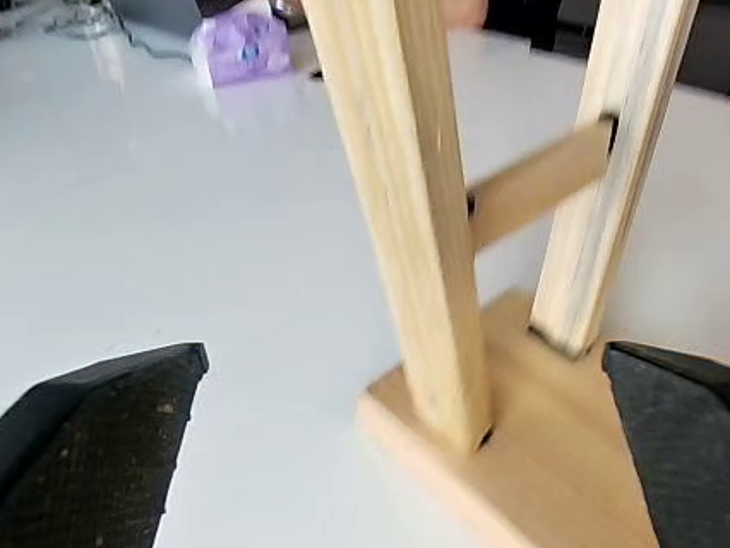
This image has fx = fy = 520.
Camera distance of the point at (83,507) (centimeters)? It's roughly 6.2 centimeters from the lens.
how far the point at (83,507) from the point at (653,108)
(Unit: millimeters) ~225 millimeters
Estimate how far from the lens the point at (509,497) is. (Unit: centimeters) Somewhere near 22.2 centimeters.
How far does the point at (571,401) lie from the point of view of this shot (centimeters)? 26.6 centimeters from the camera.
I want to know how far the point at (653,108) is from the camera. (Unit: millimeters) It's 206 millimeters away.
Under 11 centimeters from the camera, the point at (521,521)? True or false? False
